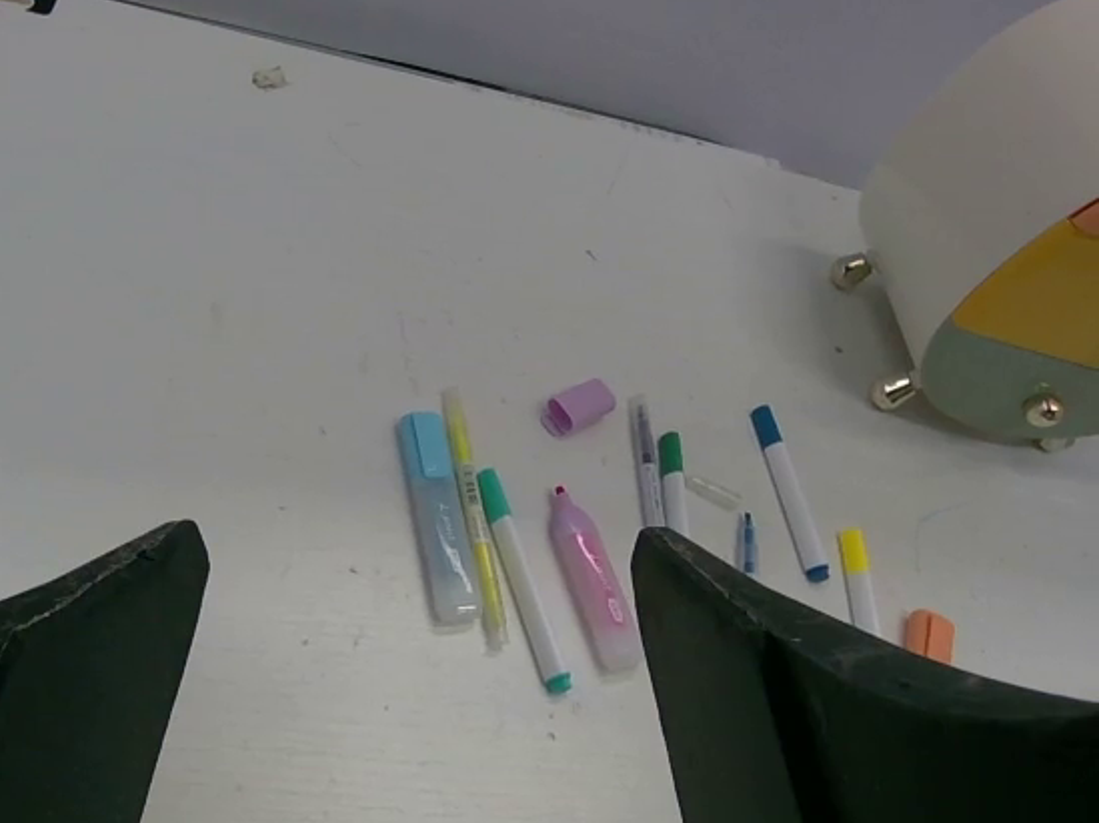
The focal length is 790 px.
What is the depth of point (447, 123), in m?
0.605
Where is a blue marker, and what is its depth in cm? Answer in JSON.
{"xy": [793, 505], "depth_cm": 48.8}
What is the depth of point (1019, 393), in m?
0.522
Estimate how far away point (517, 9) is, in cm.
63.0
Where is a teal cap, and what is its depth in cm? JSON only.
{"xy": [491, 491], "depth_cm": 42.4}
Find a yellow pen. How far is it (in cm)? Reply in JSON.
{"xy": [455, 425], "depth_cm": 44.5}
